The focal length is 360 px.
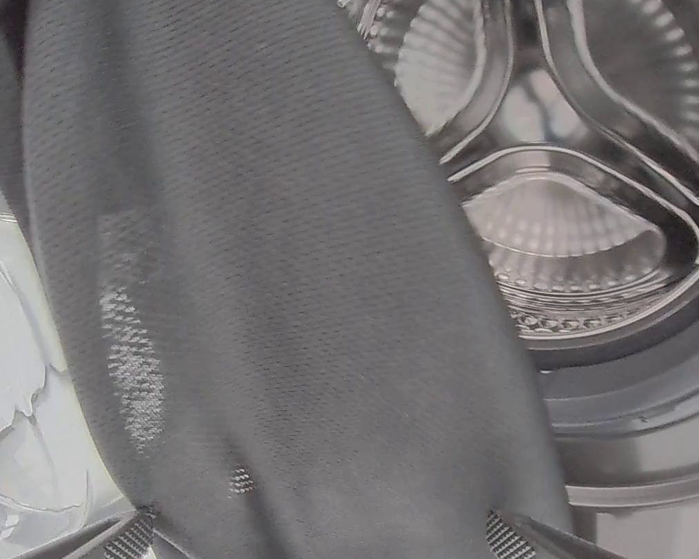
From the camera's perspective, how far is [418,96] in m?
0.439

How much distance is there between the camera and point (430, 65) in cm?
41.0

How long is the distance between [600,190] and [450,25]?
25.0cm

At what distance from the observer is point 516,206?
43.1 cm

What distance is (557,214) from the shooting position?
1.327 feet

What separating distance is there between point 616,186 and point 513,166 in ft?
0.388

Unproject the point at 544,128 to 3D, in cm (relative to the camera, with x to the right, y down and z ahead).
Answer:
(21.4, -16.9, 36.2)

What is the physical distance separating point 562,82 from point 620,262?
21.2 centimetres

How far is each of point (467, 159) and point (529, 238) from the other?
0.409 feet

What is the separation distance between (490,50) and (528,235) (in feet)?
0.724

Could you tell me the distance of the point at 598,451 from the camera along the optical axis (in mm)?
174

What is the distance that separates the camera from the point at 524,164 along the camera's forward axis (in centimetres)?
39.8

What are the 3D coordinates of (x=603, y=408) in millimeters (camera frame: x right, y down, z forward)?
(139, 64, 164)

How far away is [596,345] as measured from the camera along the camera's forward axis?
0.215 metres

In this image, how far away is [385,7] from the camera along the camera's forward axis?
1.295 feet

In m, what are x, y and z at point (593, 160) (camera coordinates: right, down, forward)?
(0.263, -0.135, 0.347)

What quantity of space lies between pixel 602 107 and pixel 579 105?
24 millimetres

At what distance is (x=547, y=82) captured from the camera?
33.5cm
